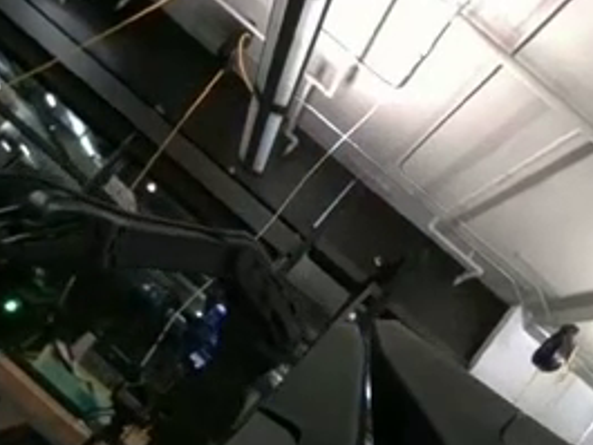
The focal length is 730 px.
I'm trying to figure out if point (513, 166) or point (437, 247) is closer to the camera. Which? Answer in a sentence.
When point (513, 166) and point (437, 247) are compared by distance to the camera, the closer is point (513, 166).
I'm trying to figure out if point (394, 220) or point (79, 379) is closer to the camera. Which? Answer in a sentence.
When point (394, 220) and point (79, 379) are compared by distance to the camera, the closer is point (79, 379).
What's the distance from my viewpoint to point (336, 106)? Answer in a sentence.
The range from the camera to point (336, 106) is 5.03m.
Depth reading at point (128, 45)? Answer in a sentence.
From the viewpoint of this photo, point (128, 45) is 5.26m away.
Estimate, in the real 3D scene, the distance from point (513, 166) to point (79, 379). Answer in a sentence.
Taking depth into account, point (513, 166) and point (79, 379) are 2.86m apart.
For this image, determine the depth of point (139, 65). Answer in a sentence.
The distance between the lens and point (139, 65) is 5.26m.
